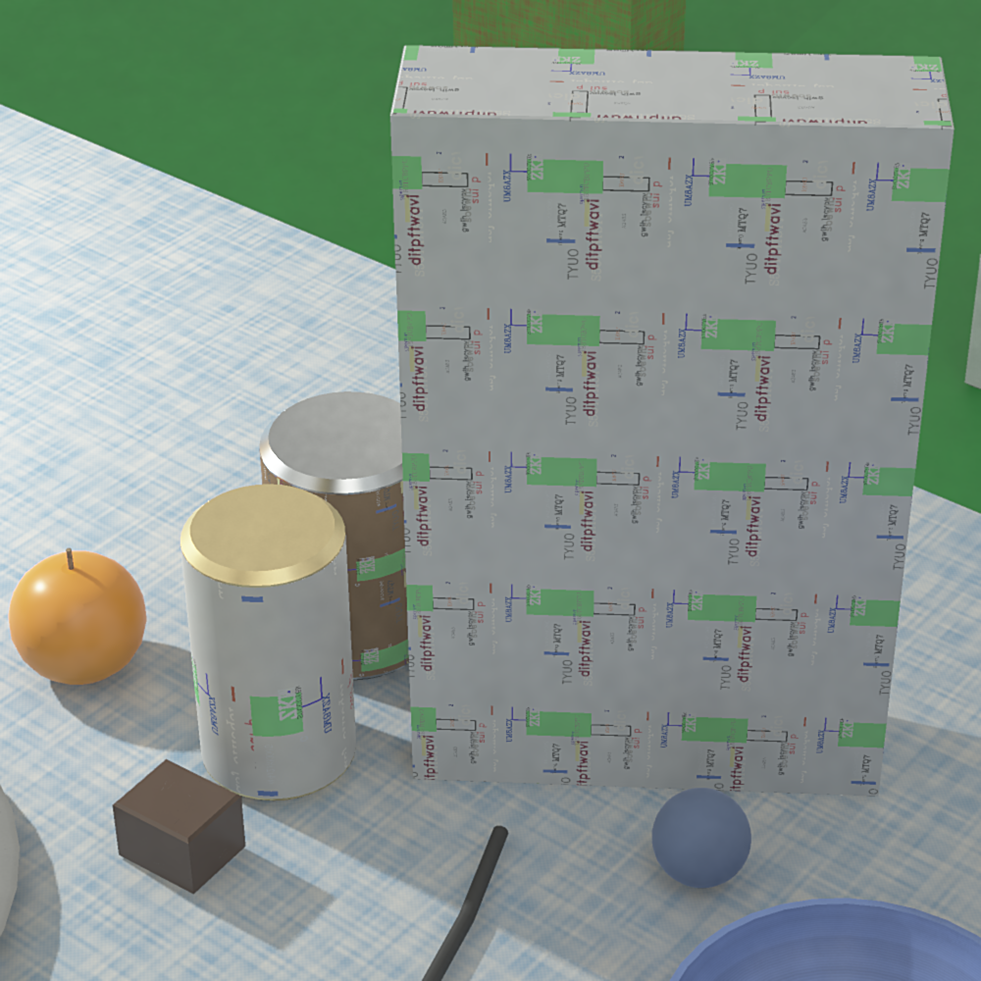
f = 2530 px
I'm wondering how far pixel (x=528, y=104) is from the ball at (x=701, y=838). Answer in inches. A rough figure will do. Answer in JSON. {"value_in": 12}
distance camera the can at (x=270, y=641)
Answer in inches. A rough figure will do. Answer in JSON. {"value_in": 40}
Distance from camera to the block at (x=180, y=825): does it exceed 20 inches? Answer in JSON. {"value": true}
